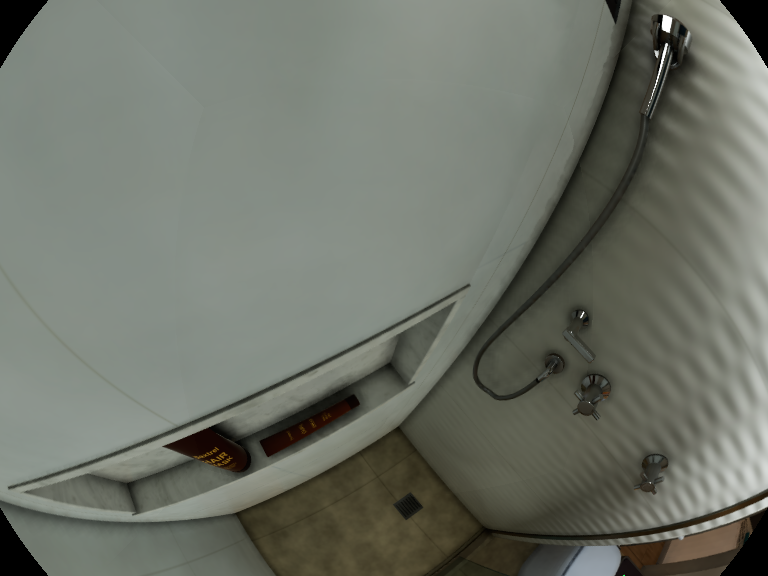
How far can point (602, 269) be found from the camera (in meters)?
0.310

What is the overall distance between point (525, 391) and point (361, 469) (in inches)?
40.11

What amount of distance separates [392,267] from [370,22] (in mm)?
147

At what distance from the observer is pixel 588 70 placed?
0.144 meters

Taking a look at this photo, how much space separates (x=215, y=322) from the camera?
11.7cm

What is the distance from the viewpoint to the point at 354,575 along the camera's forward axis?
70.7cm

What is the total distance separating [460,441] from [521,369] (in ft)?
1.611

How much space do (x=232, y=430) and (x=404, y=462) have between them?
43.56 inches

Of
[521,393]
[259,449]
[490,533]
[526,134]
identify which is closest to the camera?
[526,134]

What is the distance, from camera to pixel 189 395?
0.449 feet

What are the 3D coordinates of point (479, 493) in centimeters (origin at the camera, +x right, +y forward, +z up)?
(40.5, 84.4, -87.1)

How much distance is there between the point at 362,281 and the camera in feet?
0.568

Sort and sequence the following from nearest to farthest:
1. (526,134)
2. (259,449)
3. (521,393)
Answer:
(526,134) → (259,449) → (521,393)

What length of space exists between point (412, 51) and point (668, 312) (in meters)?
0.446

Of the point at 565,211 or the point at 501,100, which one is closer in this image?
the point at 501,100

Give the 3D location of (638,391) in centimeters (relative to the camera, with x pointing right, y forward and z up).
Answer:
(43.8, 28.4, -17.8)

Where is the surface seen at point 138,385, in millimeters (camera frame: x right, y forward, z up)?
(-144, 101, -57)

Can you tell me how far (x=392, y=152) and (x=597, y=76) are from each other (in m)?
0.295

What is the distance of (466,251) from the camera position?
0.794ft

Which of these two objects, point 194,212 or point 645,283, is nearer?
point 194,212

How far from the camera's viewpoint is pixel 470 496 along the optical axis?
0.919 m

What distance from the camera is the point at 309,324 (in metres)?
0.170

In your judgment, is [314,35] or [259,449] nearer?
[314,35]
